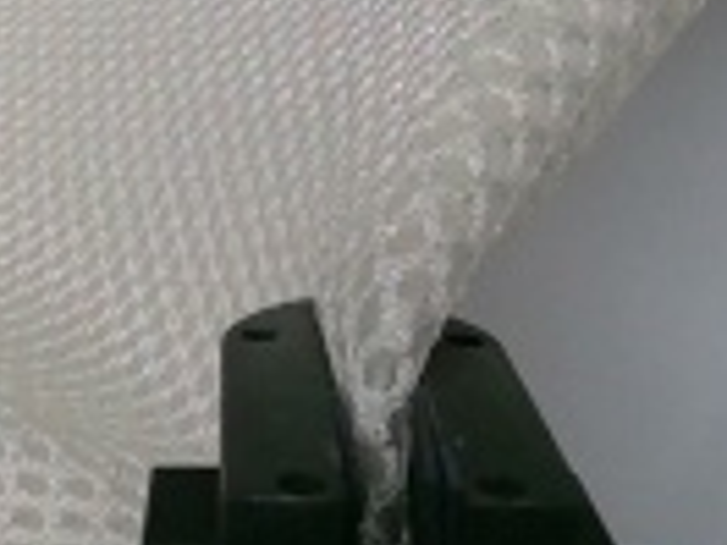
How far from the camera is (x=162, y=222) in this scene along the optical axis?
16.5 cm

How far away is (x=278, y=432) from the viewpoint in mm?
86

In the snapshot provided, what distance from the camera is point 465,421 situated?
0.283 feet

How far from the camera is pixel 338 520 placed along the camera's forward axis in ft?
0.251

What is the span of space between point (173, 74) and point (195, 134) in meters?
0.013

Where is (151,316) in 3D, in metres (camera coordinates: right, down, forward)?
(-0.028, 0.006, 0.154)

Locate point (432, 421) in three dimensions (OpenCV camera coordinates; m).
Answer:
(0.005, 0.011, 0.087)

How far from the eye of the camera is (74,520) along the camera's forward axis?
107mm

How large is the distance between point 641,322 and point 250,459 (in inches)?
4.03

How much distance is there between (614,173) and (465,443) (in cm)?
11.4

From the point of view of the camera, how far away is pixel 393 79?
0.161 m

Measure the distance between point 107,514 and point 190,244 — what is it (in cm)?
6.0

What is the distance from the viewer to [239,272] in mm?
154

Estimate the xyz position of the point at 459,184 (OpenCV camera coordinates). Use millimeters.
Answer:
(8, -7, 106)

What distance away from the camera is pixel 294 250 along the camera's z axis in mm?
151

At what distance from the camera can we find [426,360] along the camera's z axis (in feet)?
0.323

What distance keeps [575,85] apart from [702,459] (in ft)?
0.224
